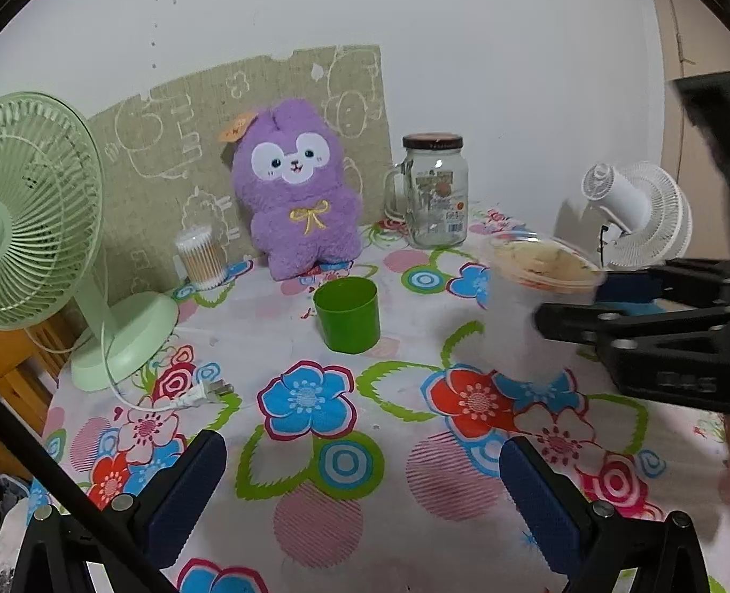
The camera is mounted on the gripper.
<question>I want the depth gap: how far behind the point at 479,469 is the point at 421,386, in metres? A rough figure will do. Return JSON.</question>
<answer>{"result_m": 0.06}</answer>
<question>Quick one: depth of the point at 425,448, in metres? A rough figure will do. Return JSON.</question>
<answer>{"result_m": 0.19}</answer>
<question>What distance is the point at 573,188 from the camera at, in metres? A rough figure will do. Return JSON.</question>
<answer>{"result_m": 0.67}</answer>
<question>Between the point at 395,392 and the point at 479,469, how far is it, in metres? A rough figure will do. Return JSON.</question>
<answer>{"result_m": 0.08}</answer>
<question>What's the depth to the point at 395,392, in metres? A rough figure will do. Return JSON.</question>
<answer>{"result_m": 0.23}</answer>
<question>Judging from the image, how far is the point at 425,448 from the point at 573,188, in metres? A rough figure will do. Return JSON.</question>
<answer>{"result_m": 0.78}</answer>
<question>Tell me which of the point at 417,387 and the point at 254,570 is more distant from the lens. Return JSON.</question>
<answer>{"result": "point at 417,387"}</answer>
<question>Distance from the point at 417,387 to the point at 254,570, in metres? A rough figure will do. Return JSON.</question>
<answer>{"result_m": 0.17}</answer>
